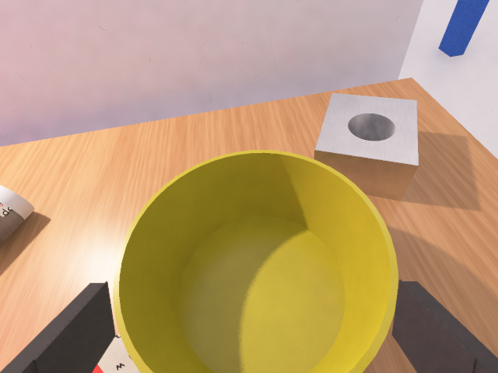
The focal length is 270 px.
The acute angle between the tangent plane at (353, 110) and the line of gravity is 90°.
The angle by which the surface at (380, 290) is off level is 84°.
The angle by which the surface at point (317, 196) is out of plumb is 9°.
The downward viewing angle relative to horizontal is 49°.
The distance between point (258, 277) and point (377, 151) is 15.4 centimetres.
